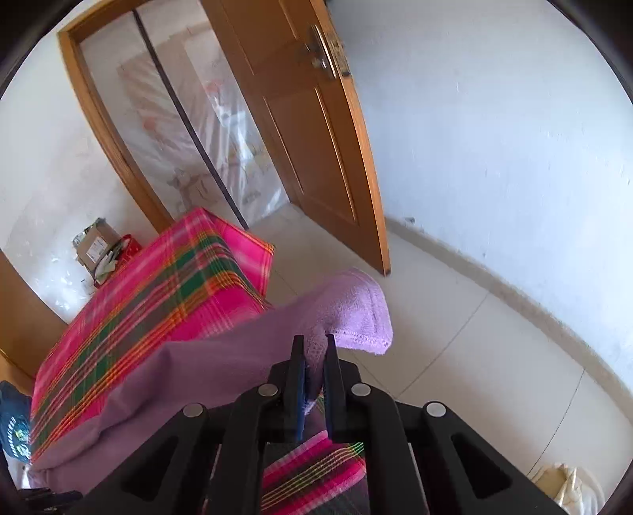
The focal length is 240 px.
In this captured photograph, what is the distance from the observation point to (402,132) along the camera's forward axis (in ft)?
2.438

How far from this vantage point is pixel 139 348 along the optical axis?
20.4cm

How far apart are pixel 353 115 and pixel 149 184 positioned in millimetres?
1189

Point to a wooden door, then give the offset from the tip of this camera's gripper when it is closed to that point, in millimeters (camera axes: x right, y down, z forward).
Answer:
(301, 131), offset (-56, -647, 741)

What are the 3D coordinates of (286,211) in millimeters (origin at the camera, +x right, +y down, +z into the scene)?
(-202, -484, 1676)

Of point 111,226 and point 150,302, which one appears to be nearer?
point 150,302

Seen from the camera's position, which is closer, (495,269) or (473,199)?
(473,199)

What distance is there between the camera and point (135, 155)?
983 millimetres

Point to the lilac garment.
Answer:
(348, 309)

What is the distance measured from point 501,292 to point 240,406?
1.043 meters

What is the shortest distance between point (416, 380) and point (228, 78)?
182.9 centimetres

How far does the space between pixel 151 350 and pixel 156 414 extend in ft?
0.246

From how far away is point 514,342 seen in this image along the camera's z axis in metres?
0.645

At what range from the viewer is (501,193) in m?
0.558

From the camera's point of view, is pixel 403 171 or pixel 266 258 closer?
pixel 266 258

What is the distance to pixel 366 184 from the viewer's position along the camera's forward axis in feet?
2.407

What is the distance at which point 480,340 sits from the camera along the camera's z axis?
0.709 m

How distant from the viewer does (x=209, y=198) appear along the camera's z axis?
4.648 ft

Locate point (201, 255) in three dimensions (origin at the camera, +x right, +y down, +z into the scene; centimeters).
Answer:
(-14.1, -3.0, 28.0)
